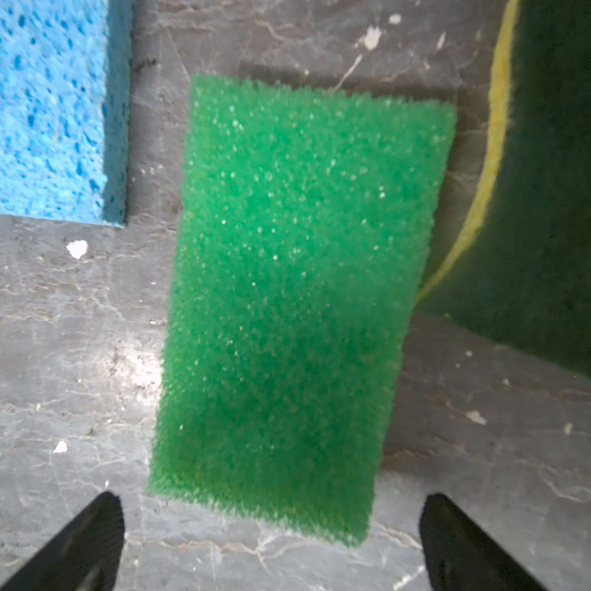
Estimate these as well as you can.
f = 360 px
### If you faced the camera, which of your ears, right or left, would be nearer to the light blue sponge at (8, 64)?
right

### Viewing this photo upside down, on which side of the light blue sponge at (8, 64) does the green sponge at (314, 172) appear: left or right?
left

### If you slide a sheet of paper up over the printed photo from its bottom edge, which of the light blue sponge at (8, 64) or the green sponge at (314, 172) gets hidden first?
the green sponge

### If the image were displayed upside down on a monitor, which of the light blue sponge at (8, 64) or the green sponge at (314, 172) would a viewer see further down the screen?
the light blue sponge

